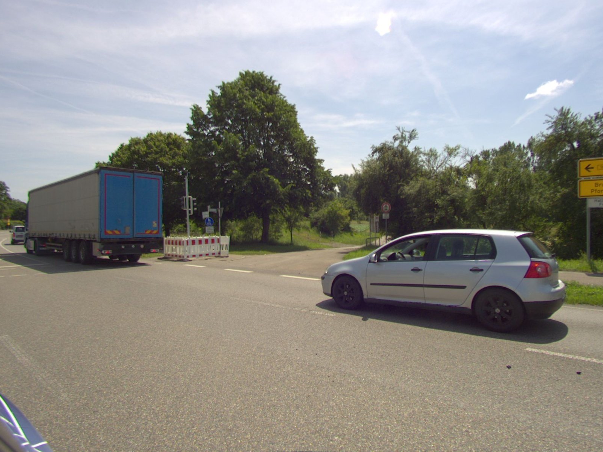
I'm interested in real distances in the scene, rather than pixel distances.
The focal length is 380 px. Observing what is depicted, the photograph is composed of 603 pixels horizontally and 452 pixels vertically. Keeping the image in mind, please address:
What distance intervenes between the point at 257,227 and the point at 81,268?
2147 centimetres

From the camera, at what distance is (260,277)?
1199 cm

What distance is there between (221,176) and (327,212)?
18117 millimetres

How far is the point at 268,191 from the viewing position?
2735 cm

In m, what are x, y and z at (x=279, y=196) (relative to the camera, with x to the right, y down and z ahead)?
(-1.61, -2.06, 27.09)

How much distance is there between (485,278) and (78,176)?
689 inches

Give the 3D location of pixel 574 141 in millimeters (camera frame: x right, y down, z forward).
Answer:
(12243, -3711, 16671)

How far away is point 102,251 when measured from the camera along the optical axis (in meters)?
14.9

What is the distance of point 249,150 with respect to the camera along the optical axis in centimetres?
2709

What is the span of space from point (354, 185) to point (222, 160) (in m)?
9.59

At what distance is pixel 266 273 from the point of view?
13252 millimetres

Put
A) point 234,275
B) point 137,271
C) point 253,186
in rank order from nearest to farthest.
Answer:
point 234,275 < point 137,271 < point 253,186

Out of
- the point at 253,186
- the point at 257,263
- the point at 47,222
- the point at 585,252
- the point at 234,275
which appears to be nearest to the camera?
the point at 585,252

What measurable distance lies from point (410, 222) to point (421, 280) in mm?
16832

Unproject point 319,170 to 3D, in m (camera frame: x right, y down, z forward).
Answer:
(1.48, -4.41, 30.63)

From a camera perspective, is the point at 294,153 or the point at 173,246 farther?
the point at 294,153

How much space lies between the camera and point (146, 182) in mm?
15375

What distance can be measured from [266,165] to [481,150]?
48.9 feet

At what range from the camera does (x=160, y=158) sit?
31.7m

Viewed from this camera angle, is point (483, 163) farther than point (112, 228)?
Yes

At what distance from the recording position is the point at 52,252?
2219 centimetres

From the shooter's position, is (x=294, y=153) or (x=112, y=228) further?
(x=294, y=153)

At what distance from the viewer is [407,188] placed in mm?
21889
